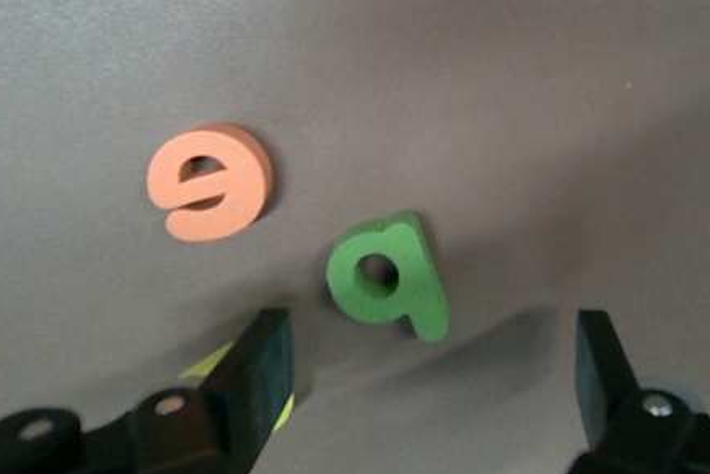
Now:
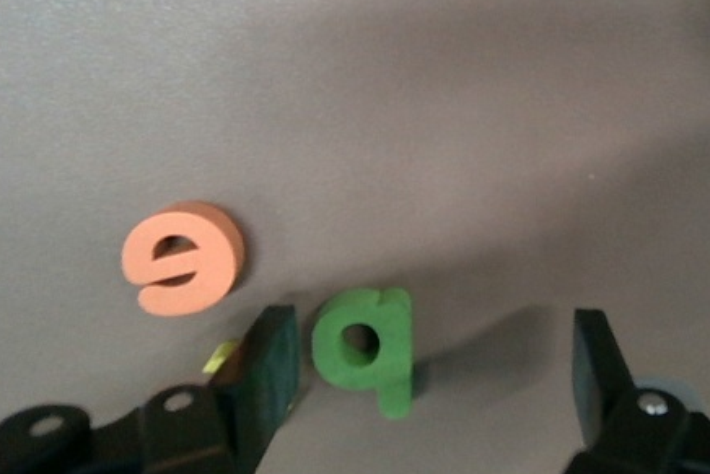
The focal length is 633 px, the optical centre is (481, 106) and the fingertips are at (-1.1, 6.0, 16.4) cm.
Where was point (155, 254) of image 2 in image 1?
[182, 177]
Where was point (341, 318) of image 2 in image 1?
[354, 249]
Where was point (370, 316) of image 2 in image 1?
[383, 244]
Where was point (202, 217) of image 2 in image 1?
[229, 136]
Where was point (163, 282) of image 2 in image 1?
[191, 206]
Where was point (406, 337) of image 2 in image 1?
[423, 256]
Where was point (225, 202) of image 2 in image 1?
[251, 124]
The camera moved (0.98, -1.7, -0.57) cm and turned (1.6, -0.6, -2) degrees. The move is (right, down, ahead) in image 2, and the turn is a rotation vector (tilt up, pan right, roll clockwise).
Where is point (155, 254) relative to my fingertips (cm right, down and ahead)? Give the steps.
Same point in image 1: (182, 177)
Lens distortion: small
Without the rotation = (182, 177) rotated by (-1.6, 0.6, 2) degrees = (187, 184)
Disparity in y = 184 - 254 = -70 px
Pixels from centre = 184 - 106 = 78 px
Depth = (focal length × move down - pixels from centre × move ahead) / disparity = (633 × (-1.7) - 78 × (-0.57)) / (-70) = (-1076.1 - (-44.46)) / (-70) = -1031.64 / (-70) = 14.7 cm
Right of the camera = (x - centre x) × depth / focal length = (155 - 481) × 14.7 / 633 = -7.6 cm
Down from the camera = (y - centre y) × depth / focal length = (254 - 106) × 14.7 / 633 = 3.4 cm
From the fingertips = (right, down, depth) - fingertips = (-7.6, 3.4, 14.7) - (-1.1, 6.0, 16.4) = (-6.5, -2.6, -1.7) cm
Would the fingertips close on that exact spot? no
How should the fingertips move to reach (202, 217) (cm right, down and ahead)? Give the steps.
Same point in image 1: (229, 136)
Lens distortion: small
Without the rotation = (229, 136) rotated by (-1.6, 0.6, 2) degrees = (235, 145)
Disparity in y = 145 - 217 = -72 px
Pixels from centre = 145 - 106 = 39 px
Depth = (focal length × move down - pixels from centre × move ahead) / disparity = (633 × (-1.7) - 39 × (-0.57)) / (-72) = (-1076.1 - (-22.23)) / (-72) = -1053.87 / (-72) = 14.6 cm
Right of the camera = (x - centre x) × depth / focal length = (202 - 481) × 14.6 / 633 = -6.4 cm
Down from the camera = (y - centre y) × depth / focal length = (217 - 106) × 14.6 / 633 = 2.6 cm
From the fingertips = (right, down, depth) - fingertips = (-6.4, 2.6, 14.6) - (-1.1, 6.0, 16.4) = (-5.3, -3.4, -1.8) cm
Would the fingertips close on that exact spot? no
